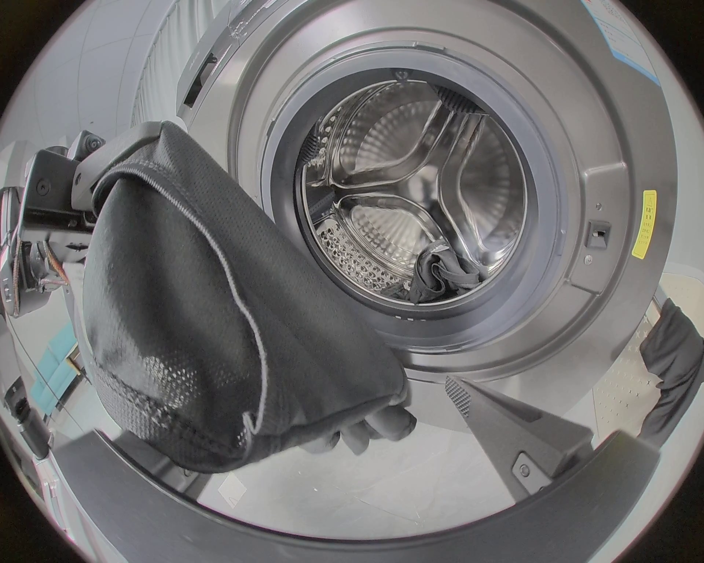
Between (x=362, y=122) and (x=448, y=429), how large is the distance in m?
0.784

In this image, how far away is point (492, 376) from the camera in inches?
7.99

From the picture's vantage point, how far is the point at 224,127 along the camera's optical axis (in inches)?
7.08

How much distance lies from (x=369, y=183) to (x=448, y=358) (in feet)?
1.367

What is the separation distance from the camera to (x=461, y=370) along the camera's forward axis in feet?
0.755

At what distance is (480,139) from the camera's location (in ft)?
0.938

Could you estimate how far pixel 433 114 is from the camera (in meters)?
0.295

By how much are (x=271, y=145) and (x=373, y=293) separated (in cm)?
27.4

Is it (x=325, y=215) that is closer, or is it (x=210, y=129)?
(x=210, y=129)

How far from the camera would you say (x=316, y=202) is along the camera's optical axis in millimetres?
429

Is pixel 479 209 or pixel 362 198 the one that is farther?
pixel 362 198

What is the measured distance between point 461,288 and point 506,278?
76mm

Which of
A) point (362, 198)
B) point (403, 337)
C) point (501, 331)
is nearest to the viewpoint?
point (501, 331)

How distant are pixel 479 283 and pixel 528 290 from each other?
11.7 cm

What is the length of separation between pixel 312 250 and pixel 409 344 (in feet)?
0.698

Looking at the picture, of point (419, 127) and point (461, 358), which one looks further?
point (419, 127)

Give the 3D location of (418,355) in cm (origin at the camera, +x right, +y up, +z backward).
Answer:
(9.5, -10.8, -25.6)

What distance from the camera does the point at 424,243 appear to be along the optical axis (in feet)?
1.572

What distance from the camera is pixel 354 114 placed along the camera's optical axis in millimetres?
366

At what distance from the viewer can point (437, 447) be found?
33.6 centimetres

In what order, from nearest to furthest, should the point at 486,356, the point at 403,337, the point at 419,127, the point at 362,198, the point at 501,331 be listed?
1. the point at 501,331
2. the point at 486,356
3. the point at 403,337
4. the point at 419,127
5. the point at 362,198

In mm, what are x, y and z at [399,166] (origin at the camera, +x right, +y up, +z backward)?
(105, 257, -386)

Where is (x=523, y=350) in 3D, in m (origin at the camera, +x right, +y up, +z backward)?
(0.195, -0.081, -0.165)
